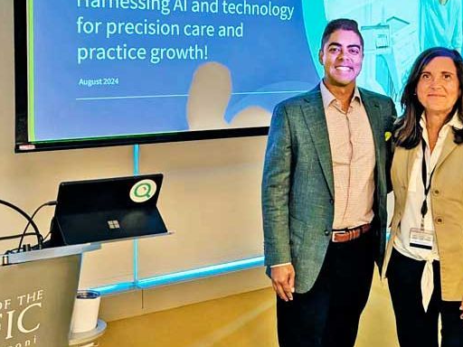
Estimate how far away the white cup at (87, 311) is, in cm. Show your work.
Edge pixels: (88, 289), (83, 333)
Real size ≈ 9.7 cm
Apparent size = √((88 − 83)² + (333 − 289)²) = 44 px
Focal length ≈ 620 px
Distance from the camera = focal length × real size ÷ apparent size = 620 × 9.7 ÷ 44 = 136.7 cm
